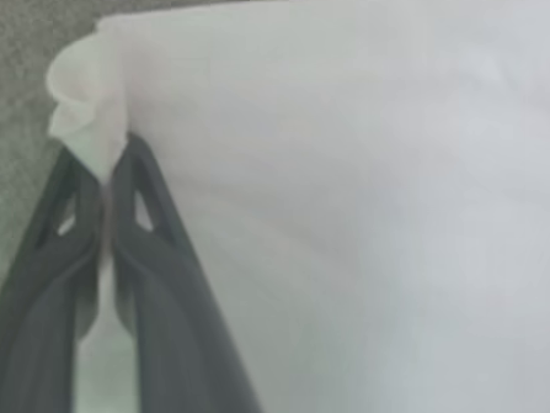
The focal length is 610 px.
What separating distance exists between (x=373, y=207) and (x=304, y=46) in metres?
0.030

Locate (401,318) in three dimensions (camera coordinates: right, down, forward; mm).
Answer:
(21, 18, 113)

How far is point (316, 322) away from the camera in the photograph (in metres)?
0.110

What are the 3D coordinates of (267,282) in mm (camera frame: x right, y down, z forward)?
(-1, 13, 107)

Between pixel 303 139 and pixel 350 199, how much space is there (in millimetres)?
13

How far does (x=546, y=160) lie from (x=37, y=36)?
0.088 meters

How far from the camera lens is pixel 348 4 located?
99mm

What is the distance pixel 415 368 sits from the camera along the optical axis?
0.114 meters

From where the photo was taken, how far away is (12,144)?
3.57 inches

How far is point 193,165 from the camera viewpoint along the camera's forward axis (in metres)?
0.101

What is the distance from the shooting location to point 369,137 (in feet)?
0.348

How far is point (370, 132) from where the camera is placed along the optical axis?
0.106 metres

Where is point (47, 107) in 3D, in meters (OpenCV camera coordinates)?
(-0.036, -0.015, 0.091)

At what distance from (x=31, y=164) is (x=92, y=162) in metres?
0.011

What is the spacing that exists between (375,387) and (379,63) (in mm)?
55

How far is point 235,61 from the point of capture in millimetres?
97

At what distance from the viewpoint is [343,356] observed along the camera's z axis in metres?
0.111

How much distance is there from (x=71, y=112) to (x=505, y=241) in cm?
7.6
